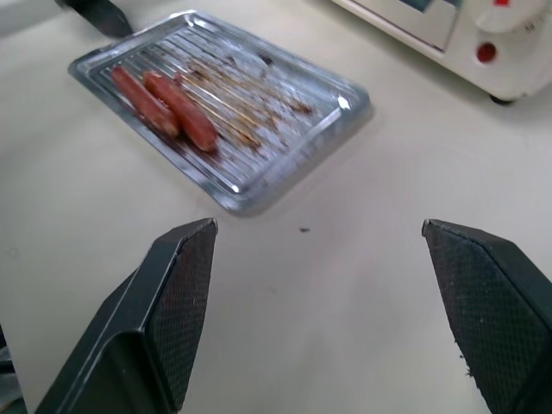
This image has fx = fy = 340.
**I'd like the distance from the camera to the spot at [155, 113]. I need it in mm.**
That's 243 millimeters.

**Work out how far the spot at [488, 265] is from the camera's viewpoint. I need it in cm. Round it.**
I'd estimate 7 centimeters.

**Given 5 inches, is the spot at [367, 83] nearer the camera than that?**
No.

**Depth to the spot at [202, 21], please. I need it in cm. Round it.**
It's 35 centimeters away.

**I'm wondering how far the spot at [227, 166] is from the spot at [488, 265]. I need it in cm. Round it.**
My estimate is 18 centimeters.

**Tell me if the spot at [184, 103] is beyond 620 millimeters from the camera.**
No.

